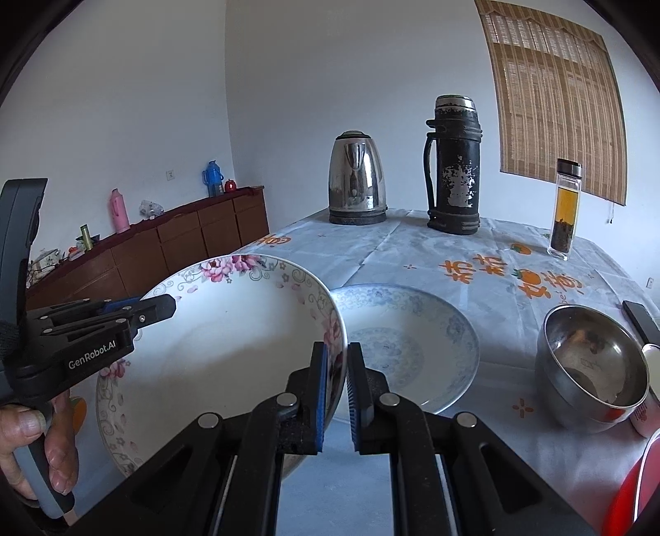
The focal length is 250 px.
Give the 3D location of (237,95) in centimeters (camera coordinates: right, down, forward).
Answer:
(-100.6, -199.9, 199.7)

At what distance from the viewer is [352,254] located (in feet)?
1.49

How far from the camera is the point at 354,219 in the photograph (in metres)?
0.63

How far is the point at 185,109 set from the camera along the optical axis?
1740mm

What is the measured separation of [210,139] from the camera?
6.935 ft

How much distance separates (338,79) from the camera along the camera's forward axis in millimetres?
1523

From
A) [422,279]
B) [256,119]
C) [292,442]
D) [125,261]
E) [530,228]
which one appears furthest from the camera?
[256,119]

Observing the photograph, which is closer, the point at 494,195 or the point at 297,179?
the point at 494,195

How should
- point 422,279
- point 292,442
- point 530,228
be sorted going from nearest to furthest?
1. point 292,442
2. point 422,279
3. point 530,228

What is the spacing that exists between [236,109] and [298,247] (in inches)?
101.17

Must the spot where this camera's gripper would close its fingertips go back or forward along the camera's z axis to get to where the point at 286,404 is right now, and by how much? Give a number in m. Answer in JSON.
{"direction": "back", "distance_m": 0.058}

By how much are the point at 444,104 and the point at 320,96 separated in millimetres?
1733

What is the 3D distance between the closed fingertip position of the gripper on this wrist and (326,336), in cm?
1.1

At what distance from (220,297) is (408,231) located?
485mm

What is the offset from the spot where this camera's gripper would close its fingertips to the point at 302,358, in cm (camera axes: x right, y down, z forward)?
(-1.9, 0.7, 1.4)

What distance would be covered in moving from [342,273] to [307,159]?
1957 millimetres

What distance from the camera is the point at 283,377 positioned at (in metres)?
0.14

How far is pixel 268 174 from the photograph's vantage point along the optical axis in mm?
2280

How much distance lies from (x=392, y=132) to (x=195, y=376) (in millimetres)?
1921

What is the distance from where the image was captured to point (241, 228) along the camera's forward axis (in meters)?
2.27

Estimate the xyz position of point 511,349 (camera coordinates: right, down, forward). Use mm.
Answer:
(183, 67, 206)

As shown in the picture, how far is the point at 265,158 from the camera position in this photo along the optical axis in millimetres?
2212

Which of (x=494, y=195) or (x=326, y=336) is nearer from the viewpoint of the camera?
(x=326, y=336)

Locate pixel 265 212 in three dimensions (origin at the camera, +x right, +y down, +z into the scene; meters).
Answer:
(-0.692, -0.743, 2.493)

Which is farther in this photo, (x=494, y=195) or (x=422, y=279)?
(x=494, y=195)

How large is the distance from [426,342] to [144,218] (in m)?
2.40

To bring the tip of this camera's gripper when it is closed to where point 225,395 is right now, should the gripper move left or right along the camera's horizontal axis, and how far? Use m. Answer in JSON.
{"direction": "left", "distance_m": 0.065}
